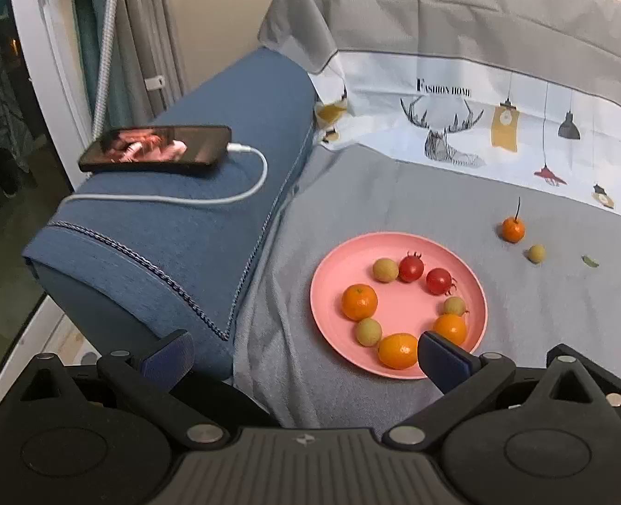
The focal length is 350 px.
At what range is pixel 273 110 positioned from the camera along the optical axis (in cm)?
47.2

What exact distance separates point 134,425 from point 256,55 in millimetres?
722

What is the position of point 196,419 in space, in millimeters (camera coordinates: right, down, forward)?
(-24, 36, 64)

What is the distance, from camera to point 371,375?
1.058ft

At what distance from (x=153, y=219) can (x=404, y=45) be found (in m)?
0.63

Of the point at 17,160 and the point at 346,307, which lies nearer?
the point at 346,307

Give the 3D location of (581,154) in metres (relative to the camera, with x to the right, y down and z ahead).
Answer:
(0.620, -0.223, 0.581)

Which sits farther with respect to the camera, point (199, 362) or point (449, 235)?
point (449, 235)

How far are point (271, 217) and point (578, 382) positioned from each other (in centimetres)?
40.6

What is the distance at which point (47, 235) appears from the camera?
0.24 m

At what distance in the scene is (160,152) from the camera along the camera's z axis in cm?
31.0

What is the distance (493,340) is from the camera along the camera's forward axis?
0.34 meters

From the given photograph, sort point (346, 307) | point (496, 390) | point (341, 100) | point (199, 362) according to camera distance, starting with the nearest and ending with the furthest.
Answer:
point (496, 390), point (199, 362), point (346, 307), point (341, 100)

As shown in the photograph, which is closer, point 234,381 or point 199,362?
point 199,362

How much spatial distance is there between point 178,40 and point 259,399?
106.0 centimetres

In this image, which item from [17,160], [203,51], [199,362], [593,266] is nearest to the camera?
[199,362]

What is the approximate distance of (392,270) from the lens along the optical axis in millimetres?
395

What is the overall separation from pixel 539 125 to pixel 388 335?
2.067 feet

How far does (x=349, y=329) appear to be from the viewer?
35.8 centimetres

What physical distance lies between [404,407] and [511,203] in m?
0.41

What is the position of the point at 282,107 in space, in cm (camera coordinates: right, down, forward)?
(-4.3, -22.2, 49.3)

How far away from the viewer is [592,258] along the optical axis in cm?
42.1

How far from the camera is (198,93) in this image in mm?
459
